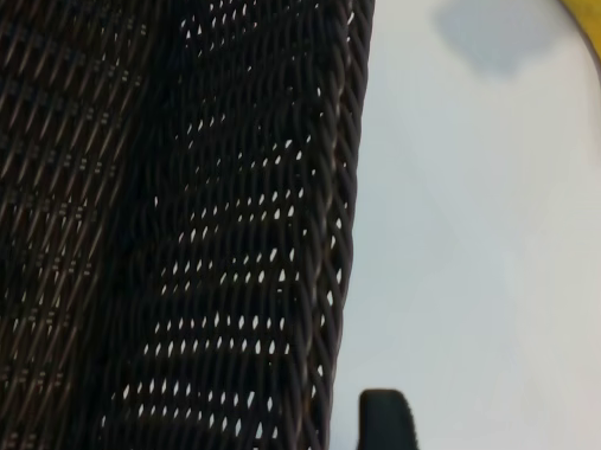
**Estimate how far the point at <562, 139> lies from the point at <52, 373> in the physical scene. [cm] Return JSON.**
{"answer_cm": 35.0}

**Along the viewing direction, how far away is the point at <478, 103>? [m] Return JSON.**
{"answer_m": 0.382}

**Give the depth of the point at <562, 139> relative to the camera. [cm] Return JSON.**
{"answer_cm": 42.3}

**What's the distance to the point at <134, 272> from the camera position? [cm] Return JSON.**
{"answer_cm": 25.4}

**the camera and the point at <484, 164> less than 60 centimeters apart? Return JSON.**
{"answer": true}

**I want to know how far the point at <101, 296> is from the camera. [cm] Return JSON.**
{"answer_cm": 25.5}

